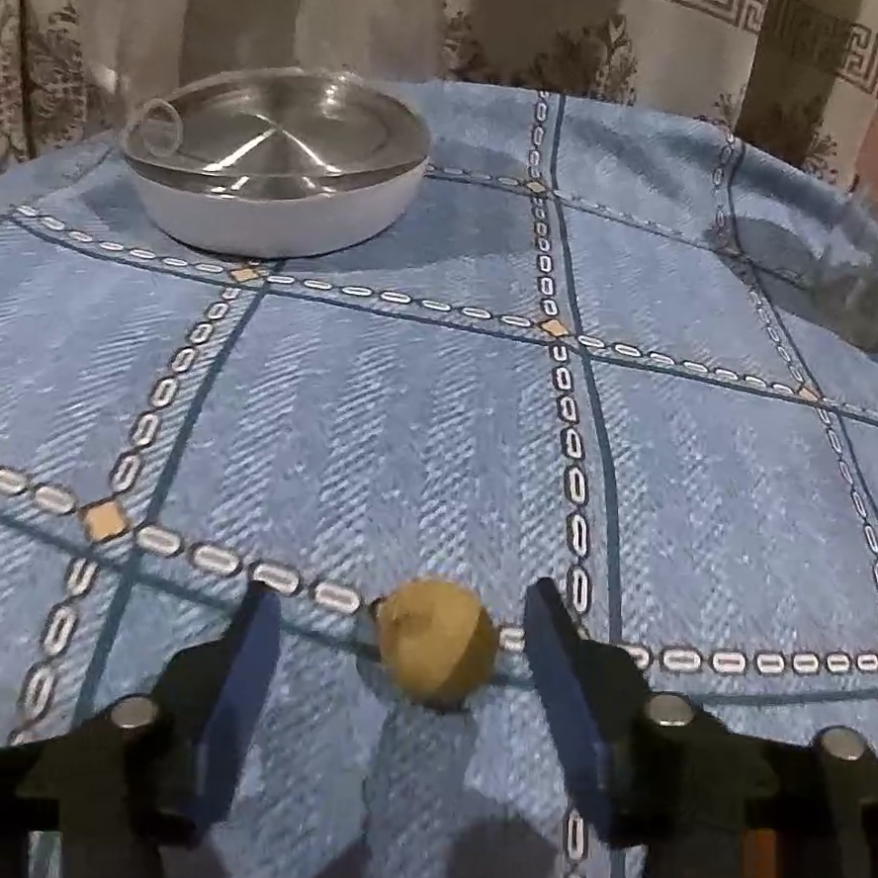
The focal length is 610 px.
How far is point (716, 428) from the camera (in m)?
0.21
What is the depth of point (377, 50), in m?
0.34
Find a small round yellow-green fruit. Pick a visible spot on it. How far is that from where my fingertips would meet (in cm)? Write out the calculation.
Where the fingertips would meet: pixel (399, 596), depth: about 13.1 cm
Small round yellow-green fruit: pixel (437, 635), depth: about 12.4 cm
Ahead = object depth - fingertip depth = 12.4 - 13.1 = -0.7 cm
Right of the fingertips: about 0.8 cm
Down from the fingertips: about 0.7 cm
Distance = sqrt(ahead^2 + right^2 + down^2) = sqrt((-0.7)^2 + 0.8^2 + 0.7^2) = 1.3 cm
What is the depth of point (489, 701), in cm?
13.6
